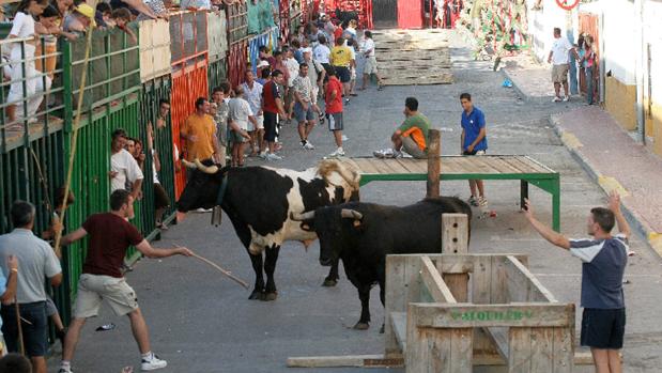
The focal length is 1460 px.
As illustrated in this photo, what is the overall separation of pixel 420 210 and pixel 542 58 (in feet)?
120

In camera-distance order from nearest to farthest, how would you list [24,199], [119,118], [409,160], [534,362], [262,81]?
[534,362] < [24,199] < [119,118] < [409,160] < [262,81]

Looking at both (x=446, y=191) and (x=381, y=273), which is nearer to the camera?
(x=381, y=273)

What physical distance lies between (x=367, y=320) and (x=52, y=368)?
323cm

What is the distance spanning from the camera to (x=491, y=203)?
23.1 m

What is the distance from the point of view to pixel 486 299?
494 inches

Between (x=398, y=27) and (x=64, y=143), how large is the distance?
46.5 m

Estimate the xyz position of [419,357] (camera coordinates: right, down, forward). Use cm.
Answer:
(63, 122, 1041)

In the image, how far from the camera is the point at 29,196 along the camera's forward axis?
44.7ft

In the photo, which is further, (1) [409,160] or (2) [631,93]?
(2) [631,93]

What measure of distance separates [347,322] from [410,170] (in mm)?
5926

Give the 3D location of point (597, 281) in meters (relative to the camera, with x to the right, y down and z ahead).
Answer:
(2.12, 0.76, 11.60)

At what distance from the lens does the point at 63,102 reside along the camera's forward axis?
15.3 meters

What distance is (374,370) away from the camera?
13008mm

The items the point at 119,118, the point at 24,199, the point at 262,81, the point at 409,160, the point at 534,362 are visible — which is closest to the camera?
the point at 534,362

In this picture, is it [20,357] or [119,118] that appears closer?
[20,357]

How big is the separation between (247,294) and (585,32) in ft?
85.6

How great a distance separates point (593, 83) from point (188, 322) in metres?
24.1

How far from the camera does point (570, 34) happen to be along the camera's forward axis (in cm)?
4328

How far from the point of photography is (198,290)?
1705 cm

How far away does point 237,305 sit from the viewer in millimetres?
16250

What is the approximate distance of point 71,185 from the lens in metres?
15.4

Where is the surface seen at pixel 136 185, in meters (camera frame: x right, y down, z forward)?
(-2.38, -0.01, 17.83)
